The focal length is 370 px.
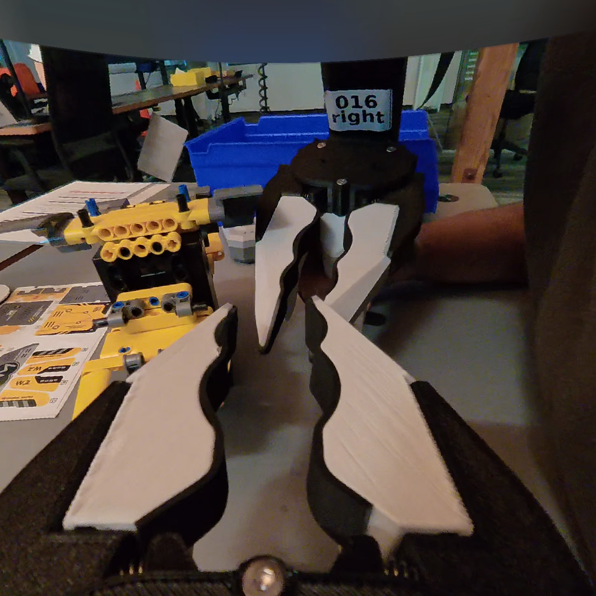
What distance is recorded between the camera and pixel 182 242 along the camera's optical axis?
19.5cm

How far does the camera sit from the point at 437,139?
14.484ft

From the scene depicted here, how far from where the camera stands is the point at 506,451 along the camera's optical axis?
0.683 feet

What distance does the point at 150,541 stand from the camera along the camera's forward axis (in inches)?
2.23

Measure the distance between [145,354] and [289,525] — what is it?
0.11 m

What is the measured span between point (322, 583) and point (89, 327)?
0.33 metres

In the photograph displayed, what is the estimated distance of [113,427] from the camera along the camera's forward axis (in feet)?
0.25

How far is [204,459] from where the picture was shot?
0.07m

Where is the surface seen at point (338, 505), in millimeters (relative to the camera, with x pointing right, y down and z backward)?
(7, 39, -66)

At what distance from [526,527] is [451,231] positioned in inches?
12.22

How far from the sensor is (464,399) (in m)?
0.24

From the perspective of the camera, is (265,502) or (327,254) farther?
(327,254)

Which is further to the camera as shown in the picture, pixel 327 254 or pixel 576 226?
pixel 327 254

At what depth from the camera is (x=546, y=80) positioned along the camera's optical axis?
0.756 feet

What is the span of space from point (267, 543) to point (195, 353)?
0.12 metres

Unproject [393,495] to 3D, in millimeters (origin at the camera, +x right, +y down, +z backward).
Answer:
(17, 36, -65)

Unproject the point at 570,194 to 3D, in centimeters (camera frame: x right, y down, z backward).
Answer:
(13.9, -5.1, -21.3)

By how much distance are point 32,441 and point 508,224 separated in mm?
396

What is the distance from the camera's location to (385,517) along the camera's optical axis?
0.200 feet

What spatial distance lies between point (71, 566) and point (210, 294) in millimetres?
169
